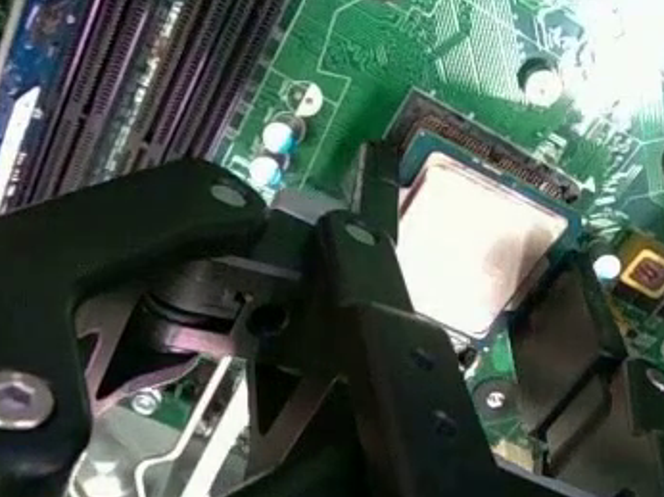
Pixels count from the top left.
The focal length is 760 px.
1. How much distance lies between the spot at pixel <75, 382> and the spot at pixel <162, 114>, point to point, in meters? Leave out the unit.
0.093
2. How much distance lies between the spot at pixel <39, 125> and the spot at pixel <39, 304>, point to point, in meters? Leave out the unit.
0.083
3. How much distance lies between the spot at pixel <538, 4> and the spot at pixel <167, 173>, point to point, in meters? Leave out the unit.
0.080
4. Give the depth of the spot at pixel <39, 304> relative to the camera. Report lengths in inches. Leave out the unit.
3.1
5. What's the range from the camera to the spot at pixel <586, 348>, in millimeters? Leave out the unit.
127
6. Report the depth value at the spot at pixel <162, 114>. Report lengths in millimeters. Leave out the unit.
155
